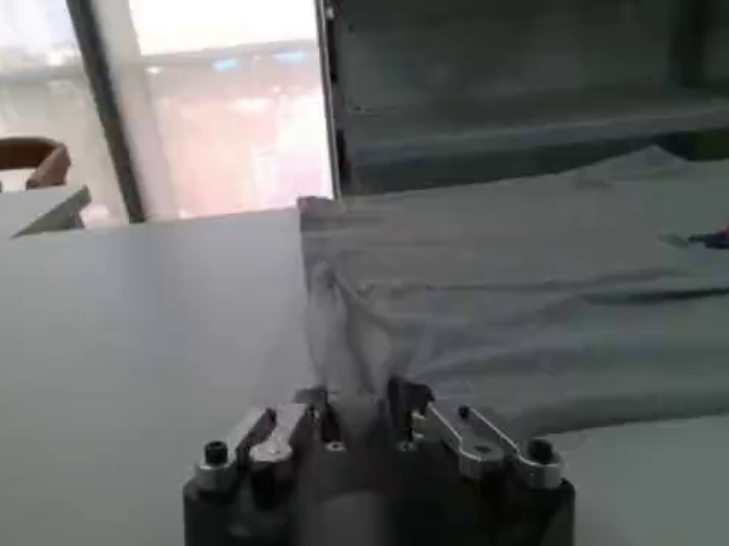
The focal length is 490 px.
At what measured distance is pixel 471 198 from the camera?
462 millimetres

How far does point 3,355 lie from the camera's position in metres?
0.282

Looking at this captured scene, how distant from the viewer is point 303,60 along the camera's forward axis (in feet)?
4.712

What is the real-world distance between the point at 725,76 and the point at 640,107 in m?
0.313

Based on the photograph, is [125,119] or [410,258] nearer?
[410,258]

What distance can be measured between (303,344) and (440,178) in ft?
3.943

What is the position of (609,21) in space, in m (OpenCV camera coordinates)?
(0.625, -0.645, 1.299)

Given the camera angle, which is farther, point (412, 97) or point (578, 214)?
point (412, 97)

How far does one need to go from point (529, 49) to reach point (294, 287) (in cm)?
123.7

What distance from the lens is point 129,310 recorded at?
0.320 m

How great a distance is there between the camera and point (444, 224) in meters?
0.410

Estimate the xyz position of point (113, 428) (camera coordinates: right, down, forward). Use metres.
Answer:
(-0.118, 0.073, 0.220)

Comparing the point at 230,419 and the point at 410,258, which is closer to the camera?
the point at 230,419

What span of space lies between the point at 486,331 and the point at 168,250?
0.279 m

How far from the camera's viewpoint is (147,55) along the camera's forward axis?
143.2cm

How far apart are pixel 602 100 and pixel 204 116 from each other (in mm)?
1109

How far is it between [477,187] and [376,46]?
934 millimetres

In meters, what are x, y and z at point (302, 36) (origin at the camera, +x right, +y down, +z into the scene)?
(-0.182, -0.683, 1.408)

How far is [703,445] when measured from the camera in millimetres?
192

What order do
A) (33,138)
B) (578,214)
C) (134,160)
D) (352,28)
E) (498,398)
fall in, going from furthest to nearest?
(134,160) > (33,138) > (352,28) > (578,214) > (498,398)

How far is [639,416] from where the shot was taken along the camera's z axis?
0.209m

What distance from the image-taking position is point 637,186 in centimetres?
46.6

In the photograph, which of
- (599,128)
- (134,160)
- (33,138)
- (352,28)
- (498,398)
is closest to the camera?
(498,398)
